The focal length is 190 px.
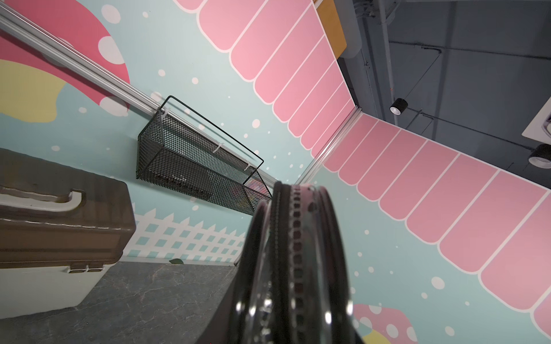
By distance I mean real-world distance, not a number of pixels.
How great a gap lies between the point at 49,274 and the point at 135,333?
0.772 ft

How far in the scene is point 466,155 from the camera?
0.653 m

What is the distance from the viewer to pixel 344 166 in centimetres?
88.9

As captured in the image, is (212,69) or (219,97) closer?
(212,69)

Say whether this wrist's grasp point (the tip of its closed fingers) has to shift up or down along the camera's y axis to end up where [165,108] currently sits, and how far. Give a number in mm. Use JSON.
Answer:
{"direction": "up", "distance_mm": 182}

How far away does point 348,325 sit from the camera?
0.185 feet

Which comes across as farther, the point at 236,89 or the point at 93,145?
the point at 236,89

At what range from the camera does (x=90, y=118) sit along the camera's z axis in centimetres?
41.7

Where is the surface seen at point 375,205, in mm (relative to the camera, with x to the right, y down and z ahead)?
(381, 141, 755)

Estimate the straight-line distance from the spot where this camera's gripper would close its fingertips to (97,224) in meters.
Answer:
0.433

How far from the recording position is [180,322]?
1.808 feet

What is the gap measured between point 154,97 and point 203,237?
0.528 m

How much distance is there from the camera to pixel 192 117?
0.538 metres

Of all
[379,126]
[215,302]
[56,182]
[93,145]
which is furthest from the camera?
[379,126]

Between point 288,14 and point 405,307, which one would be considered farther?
point 405,307

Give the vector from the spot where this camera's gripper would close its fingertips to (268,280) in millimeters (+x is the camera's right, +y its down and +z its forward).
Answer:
(-3, -15, -31)

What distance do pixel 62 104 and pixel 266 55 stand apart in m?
0.485

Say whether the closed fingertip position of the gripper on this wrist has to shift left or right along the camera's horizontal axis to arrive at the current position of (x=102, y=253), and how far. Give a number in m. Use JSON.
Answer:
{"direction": "left", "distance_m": 0.359}

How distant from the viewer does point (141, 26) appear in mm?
398

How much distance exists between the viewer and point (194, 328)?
56.3 centimetres

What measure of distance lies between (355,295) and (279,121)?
0.646 m

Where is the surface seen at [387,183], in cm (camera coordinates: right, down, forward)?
(43.2, 6.2, 75.9)

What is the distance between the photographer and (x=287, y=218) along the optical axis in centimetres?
7.1

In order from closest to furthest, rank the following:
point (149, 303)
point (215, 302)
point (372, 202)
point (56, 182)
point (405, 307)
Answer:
point (56, 182)
point (149, 303)
point (405, 307)
point (215, 302)
point (372, 202)

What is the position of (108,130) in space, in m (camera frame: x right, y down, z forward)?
(-0.392, -0.078, 0.445)

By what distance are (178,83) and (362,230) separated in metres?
0.765

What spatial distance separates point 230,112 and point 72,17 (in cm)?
35.1
